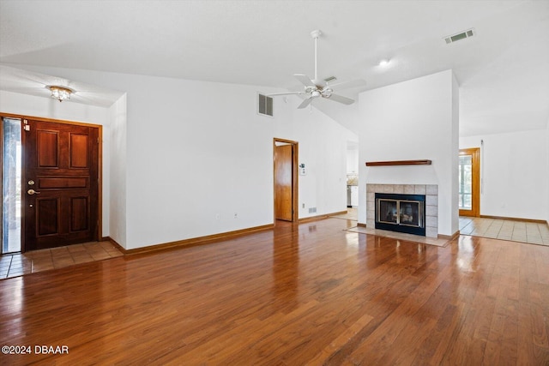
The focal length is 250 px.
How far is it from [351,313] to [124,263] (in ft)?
10.2

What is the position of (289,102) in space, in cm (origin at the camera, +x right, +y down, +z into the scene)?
(38, -207, 629)

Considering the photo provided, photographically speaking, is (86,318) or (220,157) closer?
(86,318)

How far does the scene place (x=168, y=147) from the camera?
170 inches

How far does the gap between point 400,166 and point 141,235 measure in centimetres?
513

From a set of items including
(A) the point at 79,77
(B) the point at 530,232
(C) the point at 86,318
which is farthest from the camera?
(B) the point at 530,232

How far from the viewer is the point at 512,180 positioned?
6949 mm

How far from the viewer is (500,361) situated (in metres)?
1.60

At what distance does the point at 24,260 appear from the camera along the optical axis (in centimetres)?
362

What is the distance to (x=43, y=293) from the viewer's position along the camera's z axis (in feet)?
8.50

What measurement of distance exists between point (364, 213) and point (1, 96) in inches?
275

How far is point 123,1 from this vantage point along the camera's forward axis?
7.50ft

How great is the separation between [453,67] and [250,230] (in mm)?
4994

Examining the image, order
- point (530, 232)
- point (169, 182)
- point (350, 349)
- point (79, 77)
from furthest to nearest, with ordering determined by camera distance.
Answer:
point (530, 232)
point (169, 182)
point (79, 77)
point (350, 349)

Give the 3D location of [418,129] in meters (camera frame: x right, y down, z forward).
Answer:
(2.92, -1.08, 4.99)

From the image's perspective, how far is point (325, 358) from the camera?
5.32 ft

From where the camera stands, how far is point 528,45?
11.6 ft

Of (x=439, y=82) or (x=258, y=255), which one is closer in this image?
(x=258, y=255)

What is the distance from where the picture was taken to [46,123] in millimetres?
4199

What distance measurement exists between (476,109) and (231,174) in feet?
19.7

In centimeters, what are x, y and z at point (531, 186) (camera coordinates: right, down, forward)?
(696, 9, 666)

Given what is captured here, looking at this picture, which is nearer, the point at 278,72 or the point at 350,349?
the point at 350,349

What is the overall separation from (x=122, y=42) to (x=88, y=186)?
2.93 meters
